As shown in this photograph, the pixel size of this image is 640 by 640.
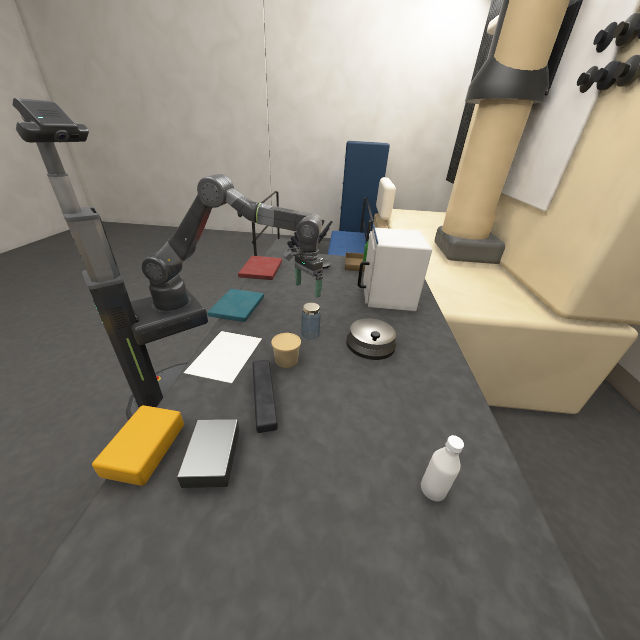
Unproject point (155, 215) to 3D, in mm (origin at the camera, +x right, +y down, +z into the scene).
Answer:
(-2739, -1740, 4902)

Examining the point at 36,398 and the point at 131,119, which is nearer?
the point at 36,398

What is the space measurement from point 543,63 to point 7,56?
18.736 feet

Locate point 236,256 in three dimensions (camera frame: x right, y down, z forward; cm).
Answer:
(-113.7, -86.4, 400.7)

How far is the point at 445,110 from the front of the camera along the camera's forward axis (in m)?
3.82

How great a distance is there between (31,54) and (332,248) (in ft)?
15.55

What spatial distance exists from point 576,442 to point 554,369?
47.1 cm

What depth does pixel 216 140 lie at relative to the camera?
13.884 ft

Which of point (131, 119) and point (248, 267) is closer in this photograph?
point (248, 267)

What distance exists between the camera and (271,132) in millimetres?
4119

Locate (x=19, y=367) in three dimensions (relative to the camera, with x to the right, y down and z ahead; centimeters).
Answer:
(-211.5, 33.4, 207.2)

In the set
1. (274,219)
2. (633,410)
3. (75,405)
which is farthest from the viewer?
(633,410)

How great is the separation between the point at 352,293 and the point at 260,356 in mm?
672

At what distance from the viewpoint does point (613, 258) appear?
1.42 metres

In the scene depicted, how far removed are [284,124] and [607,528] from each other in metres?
4.90

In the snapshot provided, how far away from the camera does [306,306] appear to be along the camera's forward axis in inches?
45.59

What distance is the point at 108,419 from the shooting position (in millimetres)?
1751

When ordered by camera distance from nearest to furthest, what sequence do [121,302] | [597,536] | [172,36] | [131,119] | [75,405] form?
[121,302] → [597,536] → [75,405] → [172,36] → [131,119]

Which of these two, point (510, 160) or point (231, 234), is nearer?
point (510, 160)

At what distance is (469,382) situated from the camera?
1043mm

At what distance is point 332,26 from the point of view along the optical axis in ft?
11.44

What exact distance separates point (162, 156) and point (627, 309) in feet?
17.89

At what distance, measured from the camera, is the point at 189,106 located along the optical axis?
4.04 metres
